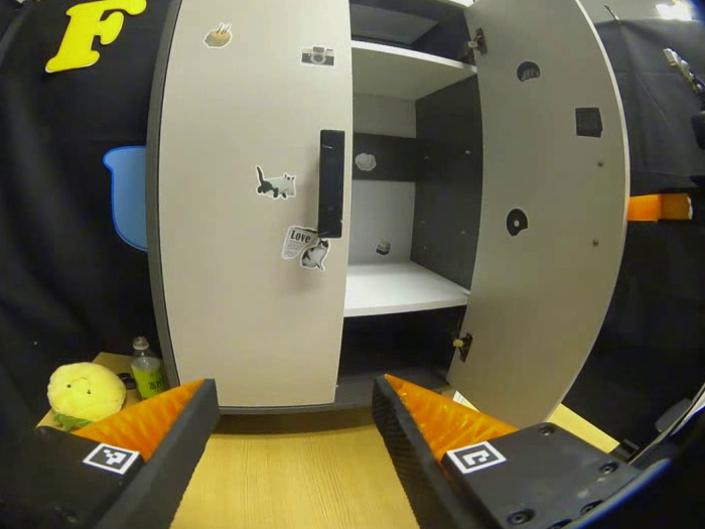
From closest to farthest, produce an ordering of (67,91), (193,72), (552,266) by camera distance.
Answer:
(193,72) → (552,266) → (67,91)

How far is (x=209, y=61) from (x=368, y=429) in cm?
79.9

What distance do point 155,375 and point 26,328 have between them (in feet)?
1.93

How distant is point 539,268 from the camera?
1.310 feet

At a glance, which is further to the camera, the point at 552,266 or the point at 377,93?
the point at 377,93

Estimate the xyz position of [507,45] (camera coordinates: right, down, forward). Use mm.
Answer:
(261, -358, 342)

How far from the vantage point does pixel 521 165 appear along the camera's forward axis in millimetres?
404

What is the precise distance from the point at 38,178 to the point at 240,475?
36.83 inches

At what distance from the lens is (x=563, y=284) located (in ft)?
1.17

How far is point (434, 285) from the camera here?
63.3 centimetres

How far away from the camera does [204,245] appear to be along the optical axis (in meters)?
0.38

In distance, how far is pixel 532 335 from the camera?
1.356ft

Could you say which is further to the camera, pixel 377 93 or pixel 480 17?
pixel 377 93

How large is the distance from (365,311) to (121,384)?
1.989ft

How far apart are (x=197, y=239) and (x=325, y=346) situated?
261 millimetres

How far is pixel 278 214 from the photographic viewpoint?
400 mm

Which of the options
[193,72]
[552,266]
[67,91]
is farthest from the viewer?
[67,91]

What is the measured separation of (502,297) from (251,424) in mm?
564

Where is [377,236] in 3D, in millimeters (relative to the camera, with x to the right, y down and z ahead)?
(61, -76, 776)

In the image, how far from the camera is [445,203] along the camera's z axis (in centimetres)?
65.1

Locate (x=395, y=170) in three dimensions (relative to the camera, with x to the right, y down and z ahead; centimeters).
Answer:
(10.7, -24.7, 72.8)

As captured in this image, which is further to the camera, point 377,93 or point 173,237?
point 377,93

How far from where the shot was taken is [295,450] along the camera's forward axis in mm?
535
